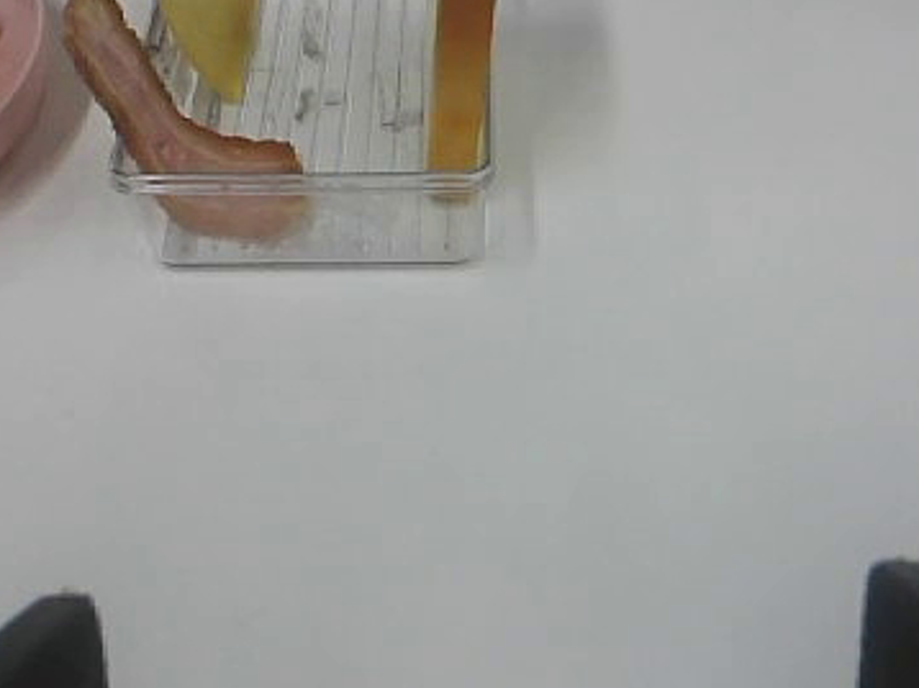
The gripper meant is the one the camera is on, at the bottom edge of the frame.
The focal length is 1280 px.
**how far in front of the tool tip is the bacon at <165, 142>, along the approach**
Still 34.6 centimeters.

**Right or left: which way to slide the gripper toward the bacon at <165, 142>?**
Easy: left.

